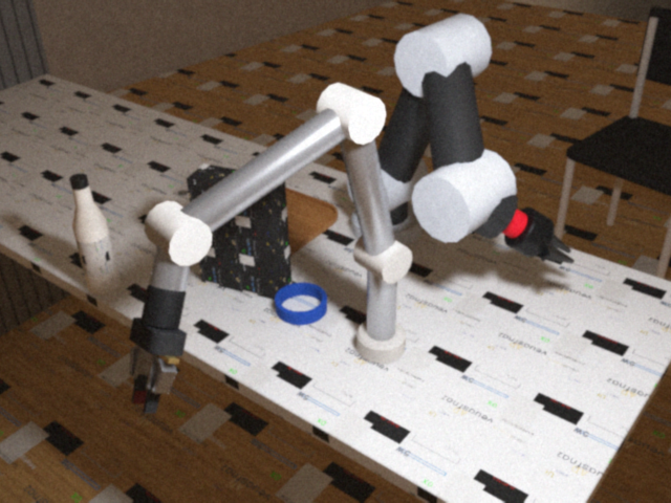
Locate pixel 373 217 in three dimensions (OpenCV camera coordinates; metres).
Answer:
(0.053, -0.048, 1.056)

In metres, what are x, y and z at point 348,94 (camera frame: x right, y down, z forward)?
(0.016, -0.197, 0.943)

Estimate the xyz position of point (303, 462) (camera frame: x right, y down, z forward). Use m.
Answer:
(-0.088, 0.582, 2.068)

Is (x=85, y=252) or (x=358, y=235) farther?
(x=358, y=235)

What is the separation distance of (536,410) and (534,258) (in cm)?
40.0

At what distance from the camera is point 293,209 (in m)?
1.613

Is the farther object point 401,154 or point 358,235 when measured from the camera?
point 358,235

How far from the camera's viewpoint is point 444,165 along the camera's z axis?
1.154 m

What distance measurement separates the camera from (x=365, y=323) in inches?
48.85

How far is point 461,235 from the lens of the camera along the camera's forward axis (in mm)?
1124

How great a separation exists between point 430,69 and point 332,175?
565 mm

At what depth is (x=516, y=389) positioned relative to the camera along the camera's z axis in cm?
115.9

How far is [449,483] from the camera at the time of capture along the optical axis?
1015mm

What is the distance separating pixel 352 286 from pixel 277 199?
0.235 m

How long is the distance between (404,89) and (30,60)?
4.878 feet

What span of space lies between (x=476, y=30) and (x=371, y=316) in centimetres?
49.5

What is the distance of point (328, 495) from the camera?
6.489ft

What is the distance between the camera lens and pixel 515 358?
3.988ft

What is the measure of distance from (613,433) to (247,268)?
2.121 feet

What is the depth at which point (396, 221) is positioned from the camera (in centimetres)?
148.5

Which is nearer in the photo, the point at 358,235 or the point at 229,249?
the point at 229,249
